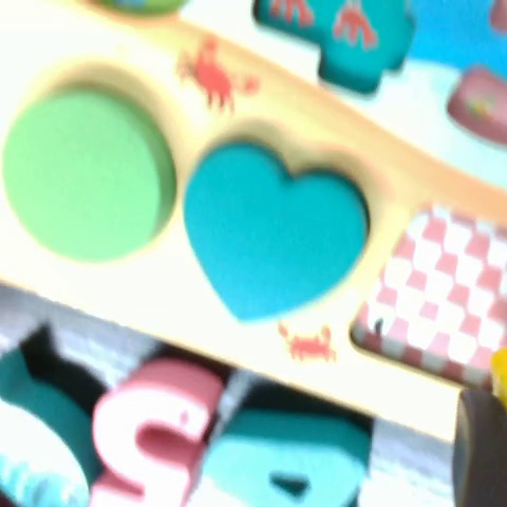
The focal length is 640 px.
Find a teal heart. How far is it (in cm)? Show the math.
Location: (276, 237)
Edges: (237, 143), (315, 298)
Apparent span = √((315 - 237)² + (298 - 143)²) = 174 px
Physical span ≈ 3.1 cm
Depth = focal length · physical span / apparent span = 640 · 3.1 / 174 = 11.4 cm
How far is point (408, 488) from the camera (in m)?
0.148
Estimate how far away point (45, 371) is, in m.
0.149
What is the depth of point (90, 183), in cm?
11.7
